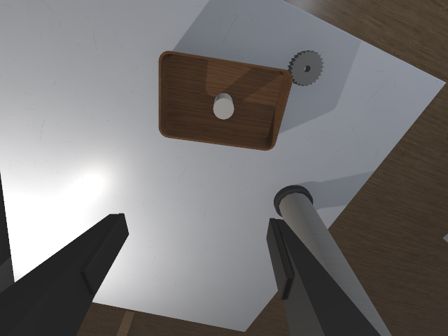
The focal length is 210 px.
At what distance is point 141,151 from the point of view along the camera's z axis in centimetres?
44.9

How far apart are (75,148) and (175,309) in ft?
2.042

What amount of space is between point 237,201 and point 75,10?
469 millimetres

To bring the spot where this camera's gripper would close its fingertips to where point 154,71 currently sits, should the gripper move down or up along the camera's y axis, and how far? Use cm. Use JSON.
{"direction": "up", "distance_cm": 20.2}

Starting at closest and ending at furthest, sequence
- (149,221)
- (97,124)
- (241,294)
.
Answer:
1. (97,124)
2. (149,221)
3. (241,294)

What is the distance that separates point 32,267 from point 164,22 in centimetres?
76.8

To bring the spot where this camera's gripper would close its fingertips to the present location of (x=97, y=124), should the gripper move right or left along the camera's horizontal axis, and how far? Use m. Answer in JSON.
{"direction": "left", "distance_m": 0.244}

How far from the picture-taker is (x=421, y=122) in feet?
4.234

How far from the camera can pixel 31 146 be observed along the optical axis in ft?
1.451

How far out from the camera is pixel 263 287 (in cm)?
66.8

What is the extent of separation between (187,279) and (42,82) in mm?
613

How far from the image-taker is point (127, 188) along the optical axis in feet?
1.612

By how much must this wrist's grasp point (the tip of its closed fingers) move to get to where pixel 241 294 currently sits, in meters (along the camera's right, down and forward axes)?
(0.068, 0.391, 0.591)

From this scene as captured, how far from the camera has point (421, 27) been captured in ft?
3.485

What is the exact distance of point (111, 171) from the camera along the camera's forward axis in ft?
1.543

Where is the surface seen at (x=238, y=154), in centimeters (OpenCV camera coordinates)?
(3.3, -3.0, 45.3)

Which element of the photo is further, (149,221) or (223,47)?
(149,221)

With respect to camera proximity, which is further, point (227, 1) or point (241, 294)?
point (241, 294)

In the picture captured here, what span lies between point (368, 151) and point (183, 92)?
1.346 ft

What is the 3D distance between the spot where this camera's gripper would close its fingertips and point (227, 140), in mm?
318

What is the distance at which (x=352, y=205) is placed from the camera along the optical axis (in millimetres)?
1586

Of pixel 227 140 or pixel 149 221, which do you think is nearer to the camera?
pixel 227 140

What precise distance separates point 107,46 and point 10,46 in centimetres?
16.6

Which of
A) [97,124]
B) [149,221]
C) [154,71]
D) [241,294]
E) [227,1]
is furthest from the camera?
[241,294]

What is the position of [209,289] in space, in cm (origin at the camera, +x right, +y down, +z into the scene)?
(-4.9, 39.6, 67.4)

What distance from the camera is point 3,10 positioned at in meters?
0.334

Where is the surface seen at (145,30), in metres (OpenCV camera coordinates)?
(-0.132, -0.231, 0.348)
